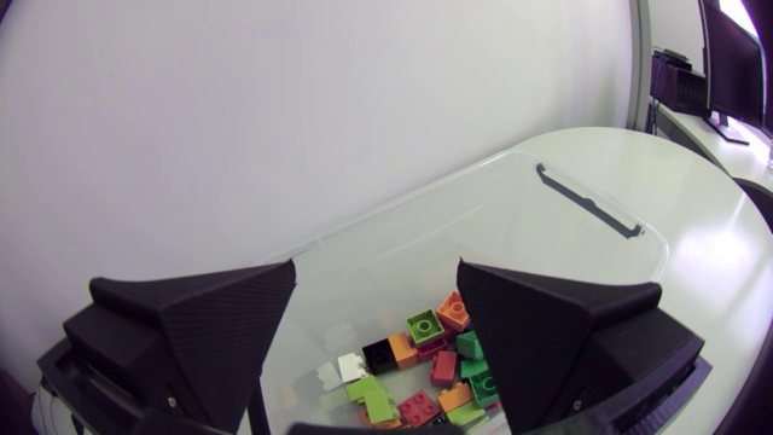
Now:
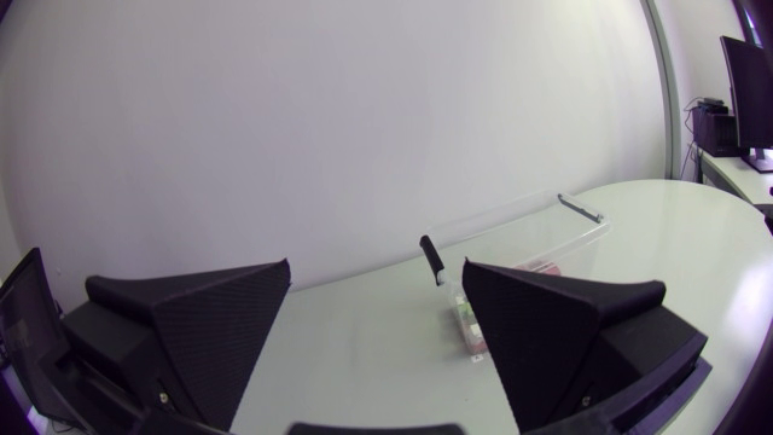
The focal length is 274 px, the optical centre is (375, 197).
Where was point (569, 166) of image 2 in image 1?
[510, 104]
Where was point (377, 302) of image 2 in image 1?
hidden
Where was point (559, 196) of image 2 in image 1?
[540, 169]
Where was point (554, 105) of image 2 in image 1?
[494, 20]
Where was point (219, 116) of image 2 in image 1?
out of view
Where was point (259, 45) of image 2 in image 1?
out of view
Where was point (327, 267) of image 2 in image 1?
hidden
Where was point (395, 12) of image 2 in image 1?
out of view
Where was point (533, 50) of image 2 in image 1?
out of view
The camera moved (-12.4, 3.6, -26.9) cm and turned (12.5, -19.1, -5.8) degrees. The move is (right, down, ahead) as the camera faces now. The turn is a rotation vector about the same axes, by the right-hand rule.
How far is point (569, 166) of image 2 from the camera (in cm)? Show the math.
Match in image 1: (510, 104)
Lens distortion: too large to triangulate
Depth by eye ≈ 72.5 cm
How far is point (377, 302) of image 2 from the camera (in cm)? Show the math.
Match in image 1: hidden, so can't triangulate
Depth by eye ≈ 58.5 cm
